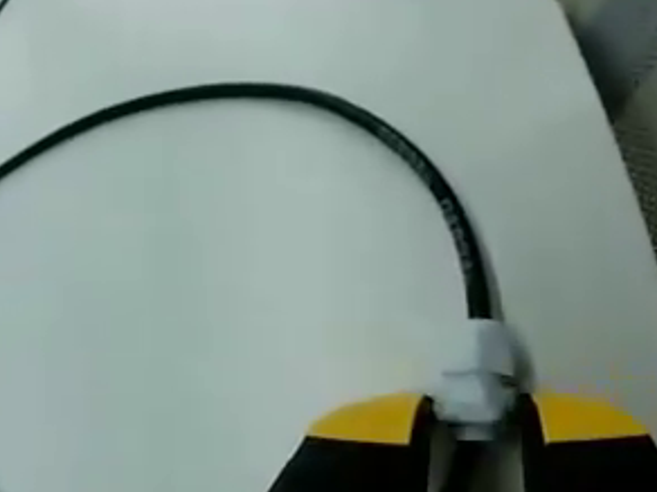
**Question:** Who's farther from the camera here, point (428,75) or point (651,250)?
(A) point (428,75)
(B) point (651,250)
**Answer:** (A) point (428,75)

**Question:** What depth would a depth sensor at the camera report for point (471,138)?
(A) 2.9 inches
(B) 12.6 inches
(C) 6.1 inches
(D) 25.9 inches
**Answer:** (C) 6.1 inches

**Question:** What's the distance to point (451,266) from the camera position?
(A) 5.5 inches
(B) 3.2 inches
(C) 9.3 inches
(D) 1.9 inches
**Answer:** (A) 5.5 inches

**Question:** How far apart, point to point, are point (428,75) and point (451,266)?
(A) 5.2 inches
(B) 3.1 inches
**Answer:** (B) 3.1 inches

